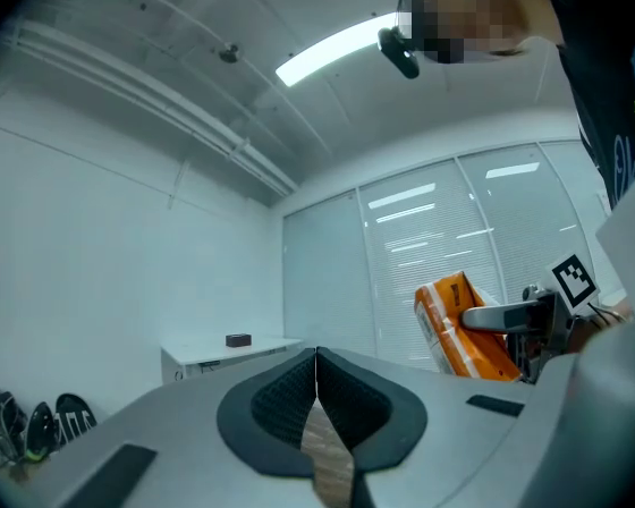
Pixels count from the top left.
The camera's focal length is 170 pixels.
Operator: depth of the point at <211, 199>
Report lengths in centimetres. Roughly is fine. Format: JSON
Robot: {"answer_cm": 209}
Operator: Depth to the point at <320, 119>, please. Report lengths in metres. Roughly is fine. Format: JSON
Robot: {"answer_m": 2.49}
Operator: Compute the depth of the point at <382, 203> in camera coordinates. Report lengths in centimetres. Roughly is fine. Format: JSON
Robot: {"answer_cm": 198}
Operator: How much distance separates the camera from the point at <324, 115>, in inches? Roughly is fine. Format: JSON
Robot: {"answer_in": 95}
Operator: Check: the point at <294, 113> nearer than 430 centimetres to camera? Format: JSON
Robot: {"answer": true}
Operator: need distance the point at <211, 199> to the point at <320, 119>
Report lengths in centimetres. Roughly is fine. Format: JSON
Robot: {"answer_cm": 217}
